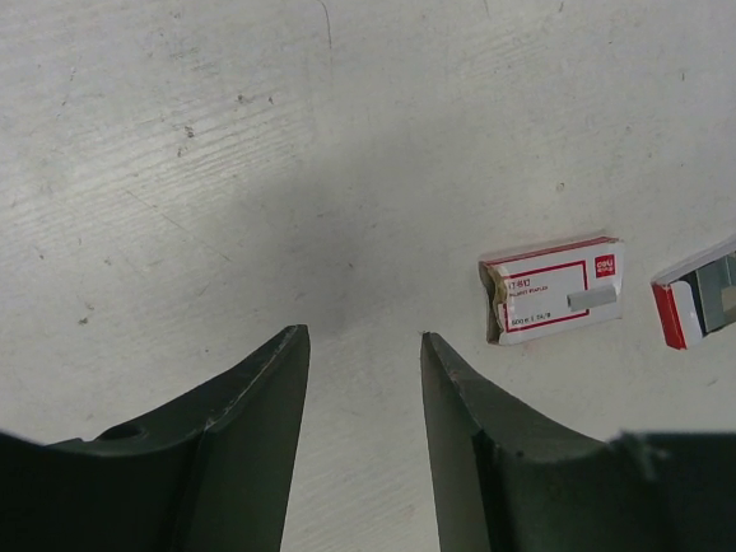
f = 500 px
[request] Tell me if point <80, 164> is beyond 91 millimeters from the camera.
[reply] yes
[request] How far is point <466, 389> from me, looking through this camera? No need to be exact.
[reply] 95 millimeters
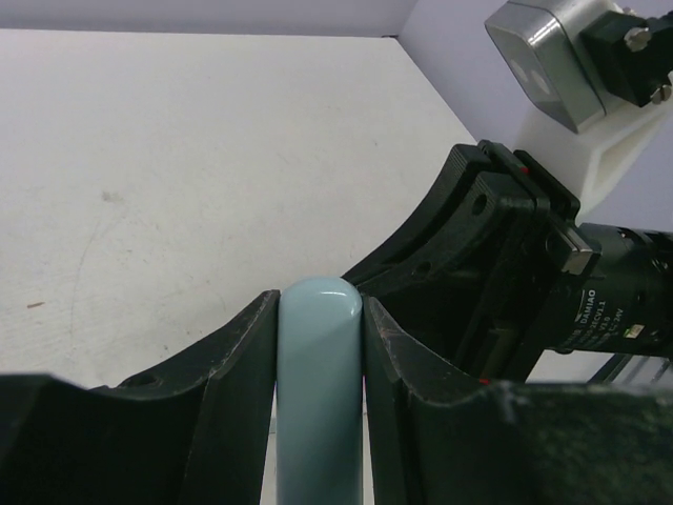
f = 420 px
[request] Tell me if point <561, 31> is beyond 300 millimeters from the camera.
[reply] no
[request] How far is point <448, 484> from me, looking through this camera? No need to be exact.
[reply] 47 millimeters
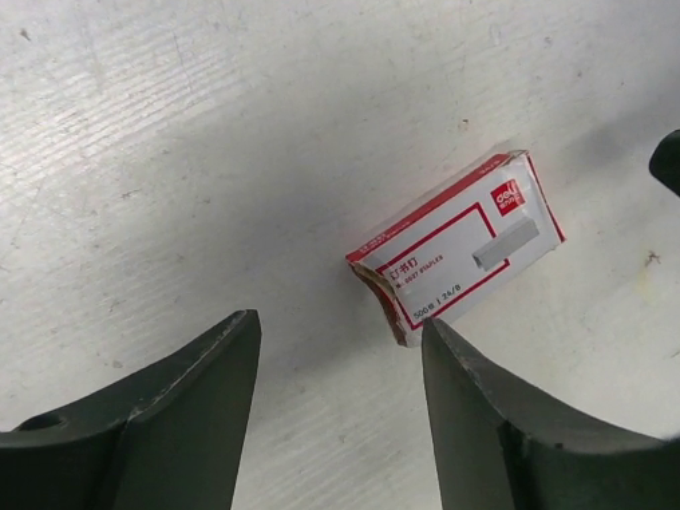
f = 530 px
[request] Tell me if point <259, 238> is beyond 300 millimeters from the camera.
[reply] no
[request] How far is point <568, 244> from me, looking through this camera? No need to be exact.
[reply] 200 millimeters
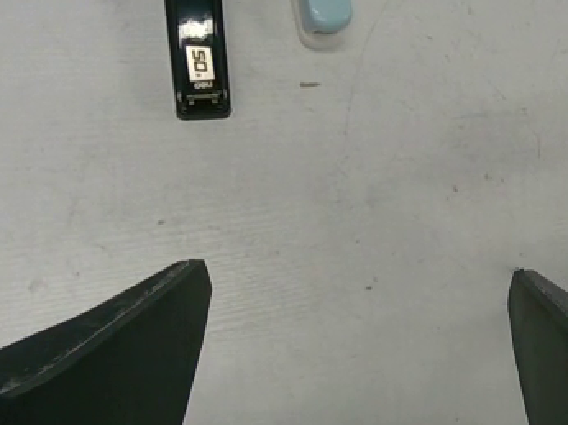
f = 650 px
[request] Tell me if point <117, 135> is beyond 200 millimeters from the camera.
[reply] yes
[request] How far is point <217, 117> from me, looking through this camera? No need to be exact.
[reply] 393 millimeters
